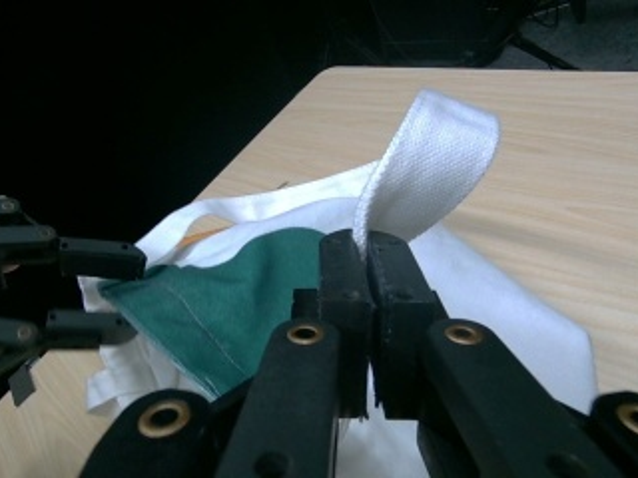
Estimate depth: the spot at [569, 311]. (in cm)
27.0 cm

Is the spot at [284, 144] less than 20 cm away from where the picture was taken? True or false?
false

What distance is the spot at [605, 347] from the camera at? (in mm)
249 mm

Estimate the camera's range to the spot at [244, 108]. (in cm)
111.8 cm

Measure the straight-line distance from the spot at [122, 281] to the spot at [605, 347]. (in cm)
27.3 cm

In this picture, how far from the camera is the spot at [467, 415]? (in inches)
2.2 in

